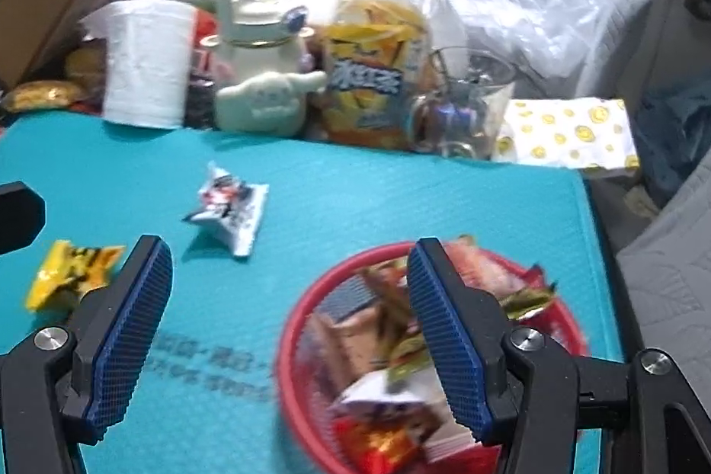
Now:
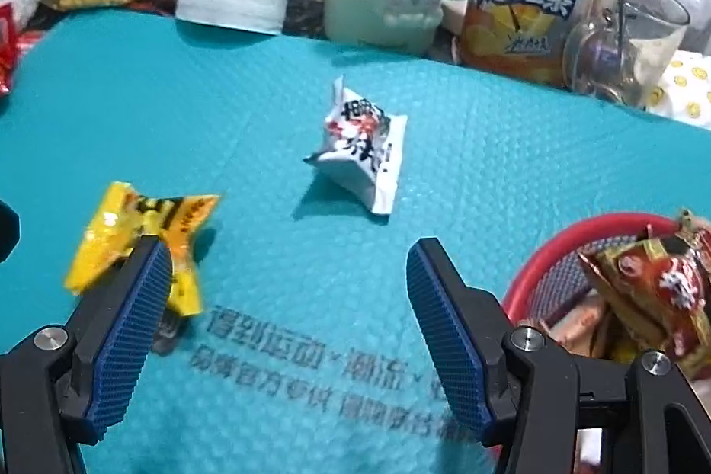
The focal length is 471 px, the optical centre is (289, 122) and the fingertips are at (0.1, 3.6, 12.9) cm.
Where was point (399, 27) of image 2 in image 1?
[264, 117]
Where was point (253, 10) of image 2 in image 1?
[156, 112]
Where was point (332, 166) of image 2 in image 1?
[205, 223]
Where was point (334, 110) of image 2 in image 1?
[207, 184]
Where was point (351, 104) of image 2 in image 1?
[220, 179]
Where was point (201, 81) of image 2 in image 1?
[119, 165]
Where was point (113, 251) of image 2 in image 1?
[54, 284]
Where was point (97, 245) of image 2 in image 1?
[45, 281]
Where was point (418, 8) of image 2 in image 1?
[277, 102]
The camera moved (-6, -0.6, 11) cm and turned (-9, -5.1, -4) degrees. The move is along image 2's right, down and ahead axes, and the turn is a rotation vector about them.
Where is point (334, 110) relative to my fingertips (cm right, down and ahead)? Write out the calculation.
Same point in image 1: (207, 184)
Lens distortion: small
Corrected for the turn = (207, 184) rotated by (9, 5.1, 4) degrees = (249, 105)
Shift in x = 249 - 334 = -85 px
Pixels from centre = 249 - 289 = -40 px
Depth = (focal length × move right - pixels from centre × move ahead) / shift = (471 × (-6) - (-40) × 11) / (-85) = (-2826 - (-440)) / (-85) = -2386 / (-85) = 28.1 cm
Right of the camera = (x - centre x) × depth / focal length = (334 - 289) × 28.1 / 471 = 2.7 cm
Down from the camera = (y - centre y) × depth / focal length = (110 - 122) × 28.1 / 471 = -0.7 cm
Offset = (right, down, depth) - fingertips = (2.7, -0.7, 28.1) - (0.1, 3.6, 12.9) = (2.6, -4.3, 15.2) cm
Is that point where the fingertips would close? no
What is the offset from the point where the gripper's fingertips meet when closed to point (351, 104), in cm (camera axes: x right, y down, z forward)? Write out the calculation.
Same point in image 1: (220, 179)
Lens distortion: small
Corrected for the turn = (220, 179) rotated by (9, 5.1, 4) degrees = (262, 101)
Shift in x = 262 - 351 = -89 px
Pixels from centre = 262 - 289 = -27 px
Depth = (focal length × move right - pixels from centre × move ahead) / shift = (471 × (-6) - (-27) × 11) / (-89) = (-2826 - (-297)) / (-89) = -2529 / (-89) = 28.4 cm
Right of the camera = (x - centre x) × depth / focal length = (351 - 289) × 28.4 / 471 = 3.7 cm
Down from the camera = (y - centre y) × depth / focal length = (104 - 122) × 28.4 / 471 = -1.1 cm
Offset = (right, down, depth) - fingertips = (3.7, -1.1, 28.4) - (0.1, 3.6, 12.9) = (3.6, -4.7, 15.5) cm
Is that point where the fingertips would close? no
